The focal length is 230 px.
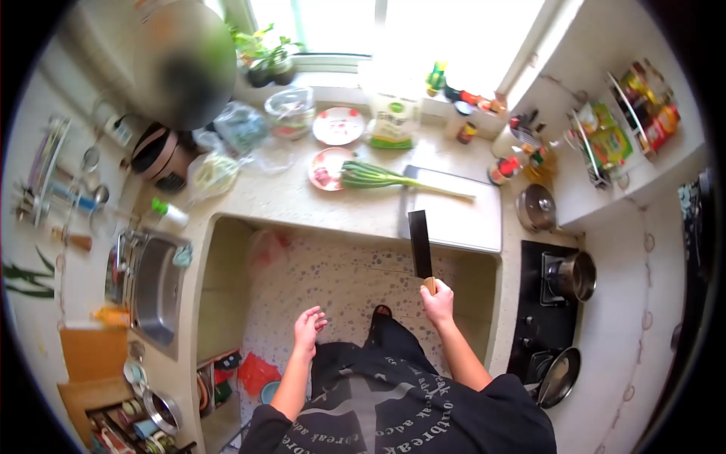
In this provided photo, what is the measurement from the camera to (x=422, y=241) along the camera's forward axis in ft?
1.842

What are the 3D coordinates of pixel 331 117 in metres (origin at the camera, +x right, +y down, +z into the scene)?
(-0.107, -0.451, 0.941)

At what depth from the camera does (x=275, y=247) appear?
1.428 m

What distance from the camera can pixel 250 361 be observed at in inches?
50.31

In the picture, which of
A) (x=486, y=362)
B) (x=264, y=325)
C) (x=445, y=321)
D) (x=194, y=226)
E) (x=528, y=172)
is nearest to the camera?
(x=445, y=321)

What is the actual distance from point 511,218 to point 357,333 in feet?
3.722

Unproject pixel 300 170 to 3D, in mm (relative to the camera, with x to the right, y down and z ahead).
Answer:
(-220, -202, 882)

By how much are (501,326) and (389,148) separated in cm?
82.0

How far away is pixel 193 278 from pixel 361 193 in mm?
760

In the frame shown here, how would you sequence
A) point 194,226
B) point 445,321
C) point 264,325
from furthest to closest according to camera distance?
point 264,325
point 194,226
point 445,321

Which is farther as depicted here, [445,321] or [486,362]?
[486,362]

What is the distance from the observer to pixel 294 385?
1.408ft

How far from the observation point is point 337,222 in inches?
32.59

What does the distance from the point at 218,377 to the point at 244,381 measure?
26.4 centimetres

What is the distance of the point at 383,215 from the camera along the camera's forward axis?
81.9cm

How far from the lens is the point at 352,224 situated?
821mm

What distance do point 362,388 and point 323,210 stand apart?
0.617m

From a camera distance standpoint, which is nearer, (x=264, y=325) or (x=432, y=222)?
(x=432, y=222)

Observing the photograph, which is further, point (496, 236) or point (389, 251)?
point (389, 251)

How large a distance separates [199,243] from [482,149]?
129.0 cm

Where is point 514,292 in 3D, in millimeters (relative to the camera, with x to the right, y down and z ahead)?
(625, 279, 741)

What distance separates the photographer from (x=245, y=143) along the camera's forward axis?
864 millimetres

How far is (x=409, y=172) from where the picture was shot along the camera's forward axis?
90.7 centimetres
